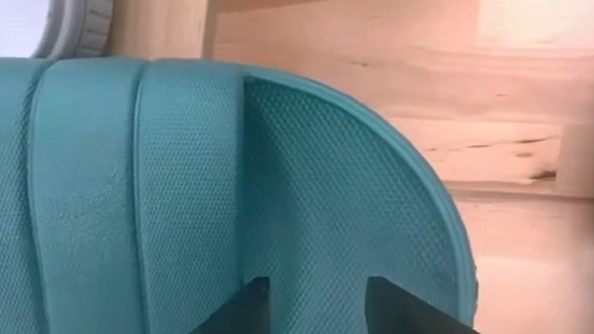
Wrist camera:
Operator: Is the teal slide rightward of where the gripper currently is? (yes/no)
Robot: no
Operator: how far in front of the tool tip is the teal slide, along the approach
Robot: approximately 6 millimetres
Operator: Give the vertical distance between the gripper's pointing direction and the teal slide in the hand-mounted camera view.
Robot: 27 millimetres up
